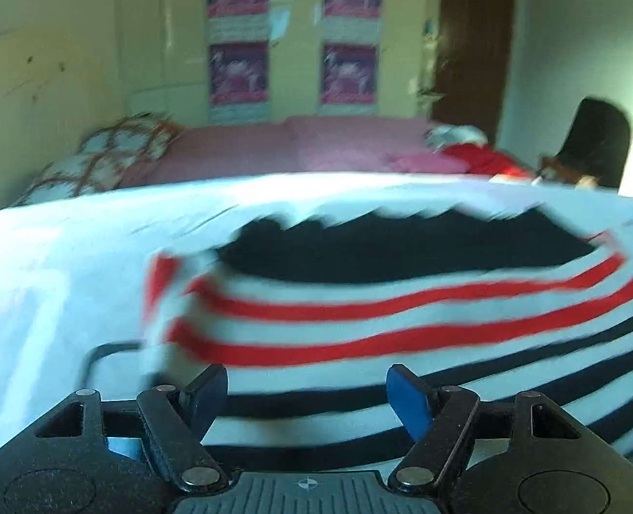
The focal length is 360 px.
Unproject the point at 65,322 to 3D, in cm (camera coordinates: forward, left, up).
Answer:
(24.3, 20.3, -4.9)

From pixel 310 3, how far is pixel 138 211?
2.401 metres

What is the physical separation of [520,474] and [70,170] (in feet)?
4.020

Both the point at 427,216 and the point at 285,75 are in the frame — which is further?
the point at 285,75

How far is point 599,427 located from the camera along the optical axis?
0.558 ft

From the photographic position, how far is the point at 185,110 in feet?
7.721

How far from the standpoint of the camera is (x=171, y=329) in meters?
0.201

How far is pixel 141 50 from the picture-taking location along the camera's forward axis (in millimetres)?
2025

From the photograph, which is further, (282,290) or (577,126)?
(577,126)

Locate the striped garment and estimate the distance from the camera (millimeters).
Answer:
(406, 317), 245 millimeters

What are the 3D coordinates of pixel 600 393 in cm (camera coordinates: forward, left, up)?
(19.4, -20.9, -9.4)

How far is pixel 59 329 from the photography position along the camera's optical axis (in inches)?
9.32

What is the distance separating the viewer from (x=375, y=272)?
0.295m

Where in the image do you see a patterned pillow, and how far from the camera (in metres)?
[113,157], 1.103 metres

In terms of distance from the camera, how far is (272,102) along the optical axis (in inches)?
97.05

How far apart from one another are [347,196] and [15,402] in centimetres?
39.7

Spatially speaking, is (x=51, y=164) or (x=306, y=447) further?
(x=51, y=164)

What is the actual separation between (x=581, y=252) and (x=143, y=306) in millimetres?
455

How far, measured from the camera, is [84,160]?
0.986 metres
